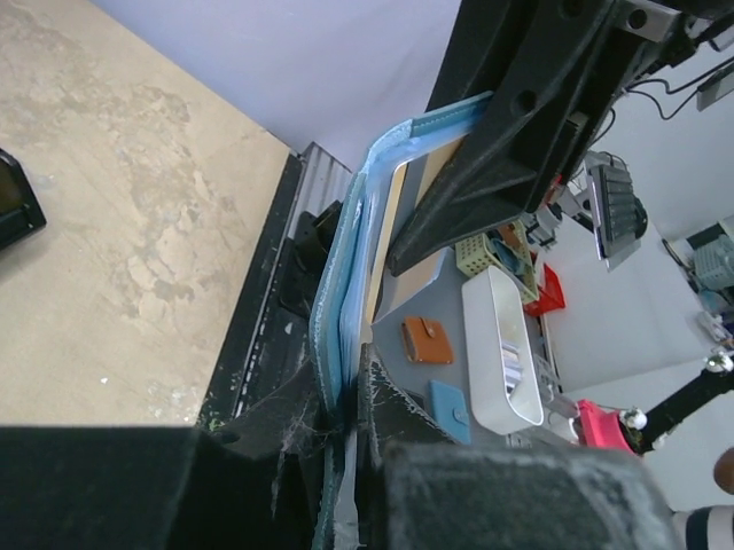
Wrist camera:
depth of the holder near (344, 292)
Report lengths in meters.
Roughly 0.117 meters.

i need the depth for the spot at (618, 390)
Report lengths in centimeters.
Looks like 244.4 centimeters.

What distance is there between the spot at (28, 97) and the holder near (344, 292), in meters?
About 0.598 meters.

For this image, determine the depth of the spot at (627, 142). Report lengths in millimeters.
Close to 2396 millimeters.

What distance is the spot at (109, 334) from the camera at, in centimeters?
Maybe 44.4 centimeters.

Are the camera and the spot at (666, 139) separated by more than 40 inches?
Yes

